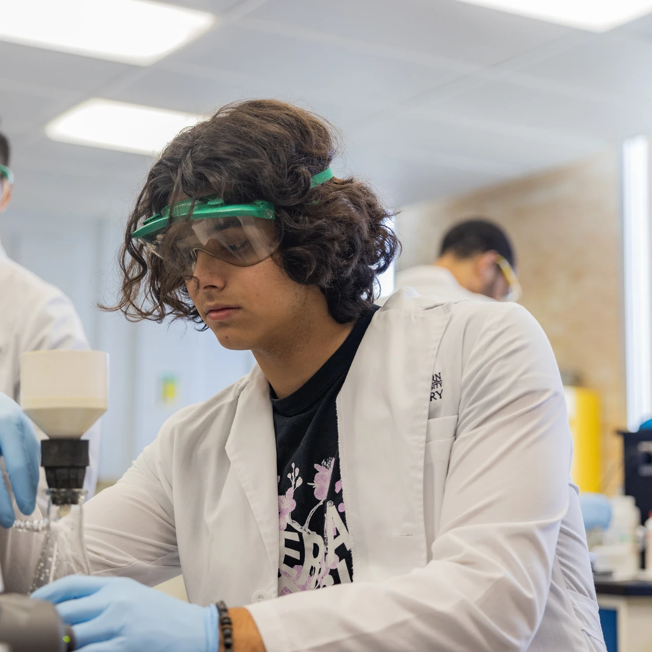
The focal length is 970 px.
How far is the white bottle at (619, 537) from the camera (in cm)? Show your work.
Opposite edges: (618, 495), (617, 579)
True size ≈ 28.1 cm
Apparent size = sqrt((618 - 617)^2 + (579 - 495)^2) = 84 px
Distance from the camera = focal length * true size / apparent size = 970 * 28.1 / 84 = 324.5 cm
